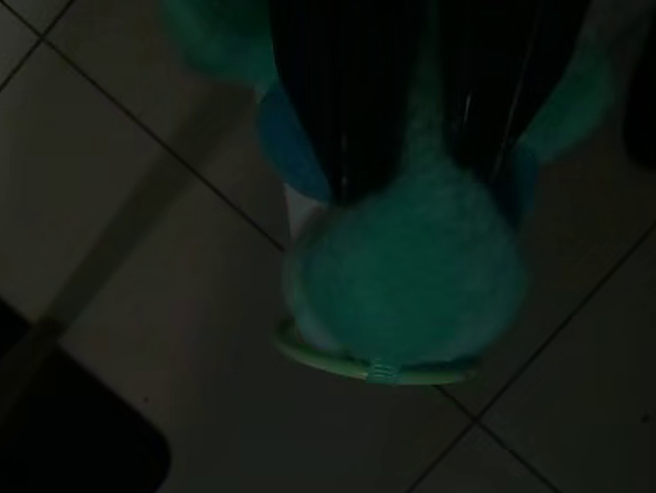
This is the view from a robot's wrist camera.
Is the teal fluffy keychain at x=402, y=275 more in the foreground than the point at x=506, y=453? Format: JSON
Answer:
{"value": true}
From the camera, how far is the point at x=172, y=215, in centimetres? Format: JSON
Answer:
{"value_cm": 67.8}
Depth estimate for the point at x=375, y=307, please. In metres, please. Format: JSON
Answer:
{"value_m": 0.101}
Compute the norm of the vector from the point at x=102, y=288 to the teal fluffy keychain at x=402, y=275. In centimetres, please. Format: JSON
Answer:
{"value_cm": 63.3}
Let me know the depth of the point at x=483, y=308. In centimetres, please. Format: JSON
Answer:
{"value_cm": 10.0}
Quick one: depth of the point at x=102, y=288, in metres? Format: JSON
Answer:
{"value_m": 0.682}
